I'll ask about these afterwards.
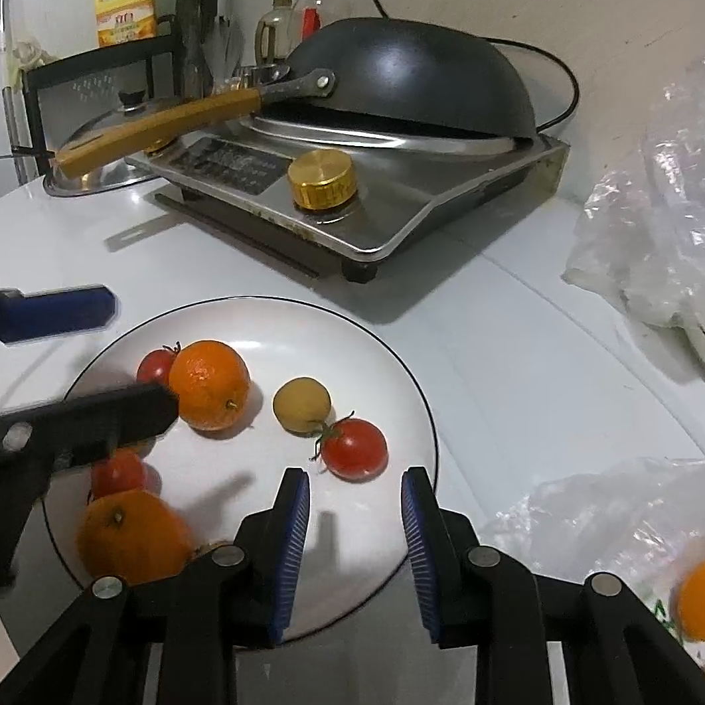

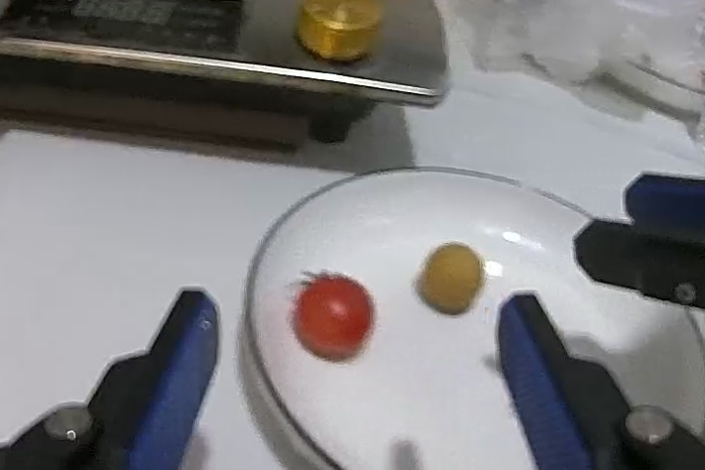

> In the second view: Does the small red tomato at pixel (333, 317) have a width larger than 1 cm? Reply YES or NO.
YES
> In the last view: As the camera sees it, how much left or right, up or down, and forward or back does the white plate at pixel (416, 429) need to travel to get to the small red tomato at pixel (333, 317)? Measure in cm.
2.7 cm to the left, then 3.7 cm up, then 0.9 cm forward
